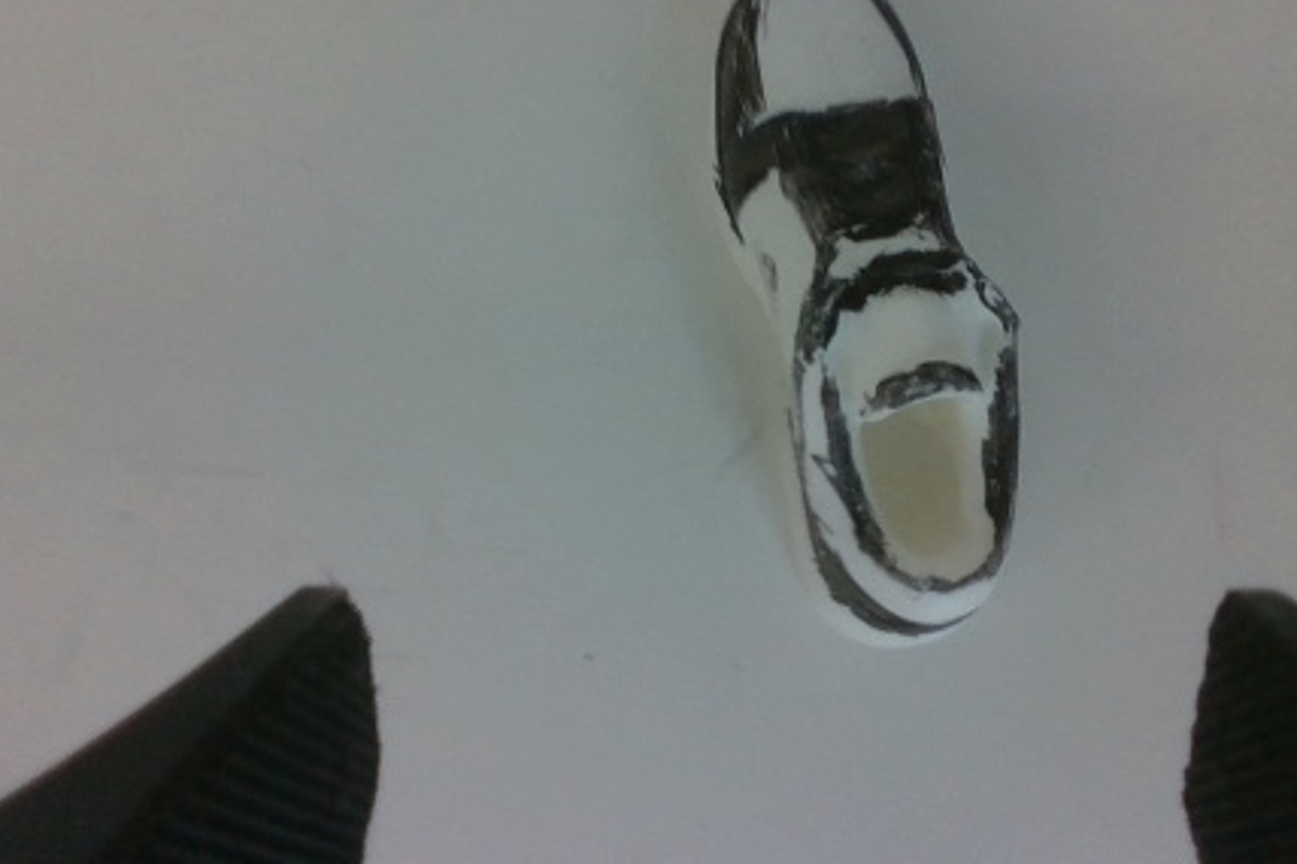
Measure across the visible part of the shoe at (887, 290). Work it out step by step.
Actual size ≈ 4.8 cm
Edge pixels: (770, 321), (981, 266)
Size in pixels = sqrt((981 - 770)^2 + (321 - 266)^2) = 218 px
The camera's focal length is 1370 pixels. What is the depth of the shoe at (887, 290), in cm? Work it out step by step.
Depth = focal length * actual size / size in pixels = 1370 * 4.8 / 218 = 30.2 cm
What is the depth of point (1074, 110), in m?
0.360
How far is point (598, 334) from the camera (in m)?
0.339
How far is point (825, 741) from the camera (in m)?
0.325
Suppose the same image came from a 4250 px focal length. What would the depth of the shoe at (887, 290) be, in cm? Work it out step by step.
Depth = focal length * actual size / size in pixels = 4250 * 4.8 / 218 = 93.6 cm
